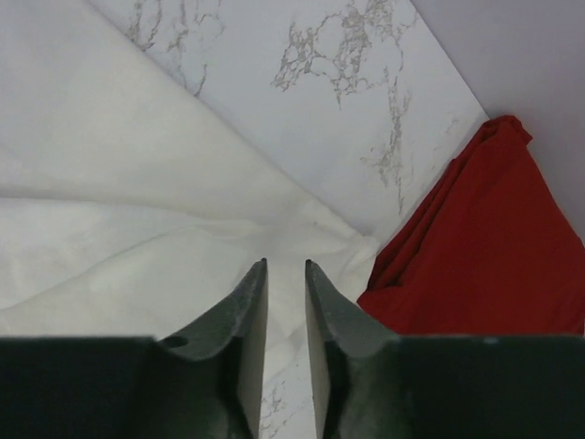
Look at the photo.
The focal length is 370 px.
Which lies at the greater depth: point (60,154) or point (387,305)?
Point (387,305)
Which lies at the greater depth: point (246,52) or point (496,236)?
Point (496,236)
What distance separates point (220,210) from the camera in centimeters?
Roughly 24.5 centimeters
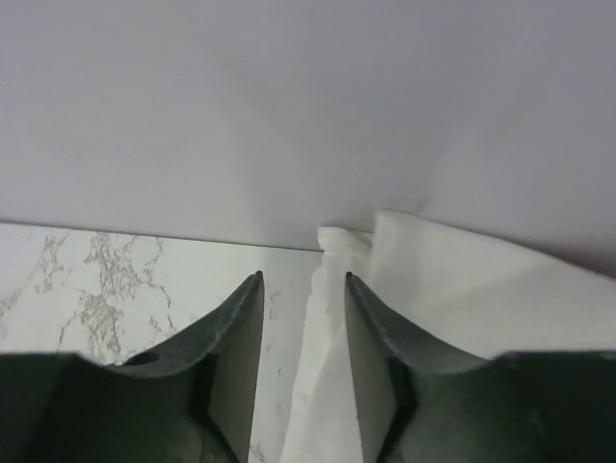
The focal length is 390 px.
Which lies at the greater depth: point (136,451) or point (581,216)?
Point (581,216)
Which lies at the greater depth: point (336,313) or point (513,183)?
Point (336,313)
What distance separates point (308,192) from the camera in centimeters?
Roughly 18.2 centimeters
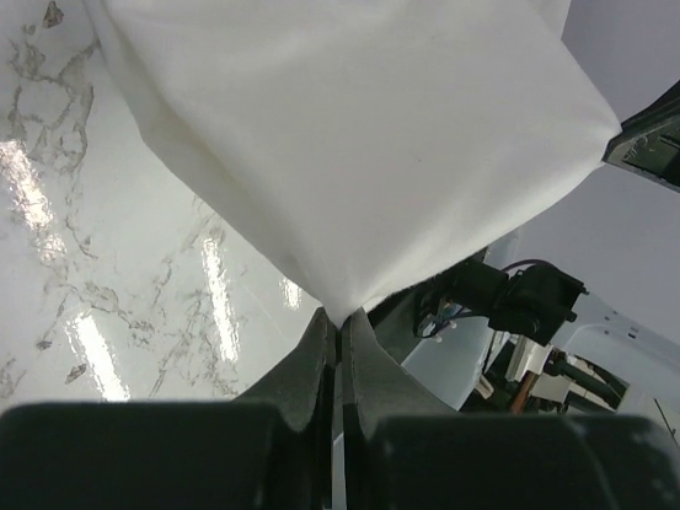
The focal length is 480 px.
Which lies at the greater depth: point (394,141) or point (636,53)?
Point (636,53)
Which lies at the greater depth: point (22,391) or point (349,284)?
Point (22,391)
What distance separates point (102,381) from the camera in centimeters?
Roughly 23.6 centimeters
